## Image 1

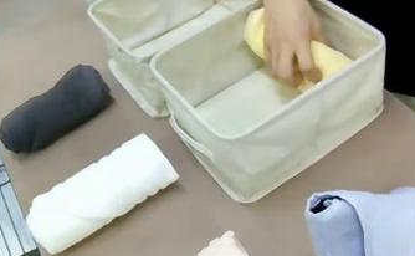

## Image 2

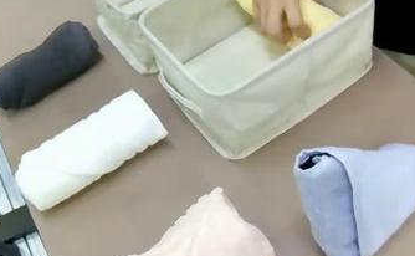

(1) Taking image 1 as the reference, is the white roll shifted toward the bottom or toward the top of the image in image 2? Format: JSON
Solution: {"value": "toward the top"}
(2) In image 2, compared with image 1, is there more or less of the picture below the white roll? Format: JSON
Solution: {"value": "more"}
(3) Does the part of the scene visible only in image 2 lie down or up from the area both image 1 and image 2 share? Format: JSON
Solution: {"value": "down"}
